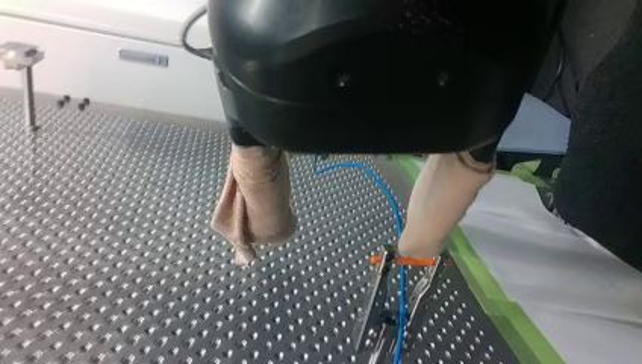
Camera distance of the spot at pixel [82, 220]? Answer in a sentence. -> From where the picture was taken, the spot at pixel [82, 220] is about 46.4 centimeters away.
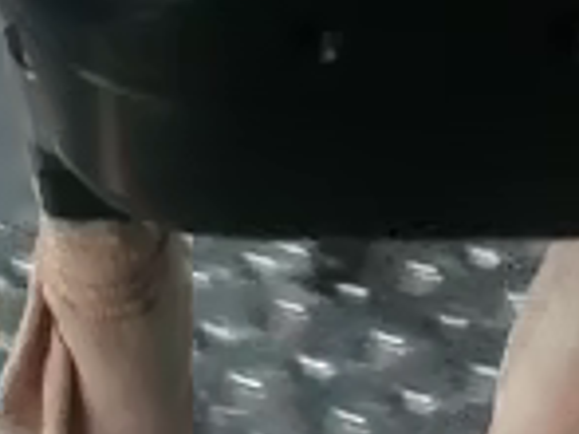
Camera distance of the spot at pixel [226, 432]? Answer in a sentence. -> From where the picture was taken, the spot at pixel [226, 432] is about 20.7 centimeters away.
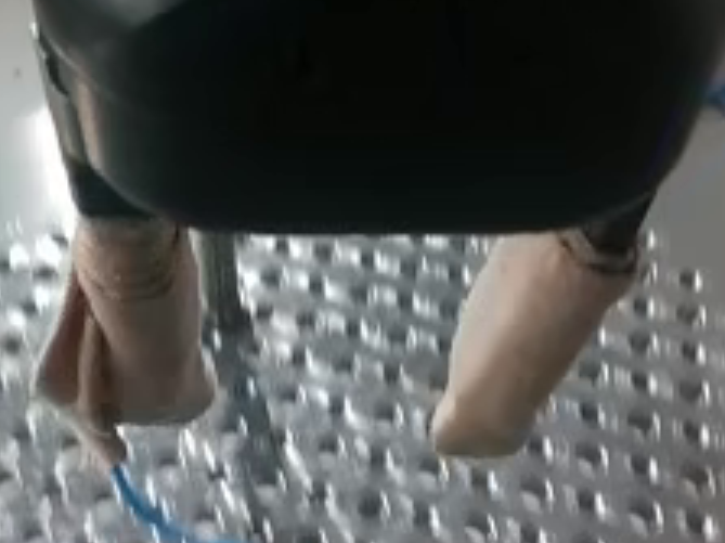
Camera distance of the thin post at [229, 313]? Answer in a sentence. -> From where the picture was taken, the thin post at [229, 313] is about 29.7 centimeters away.
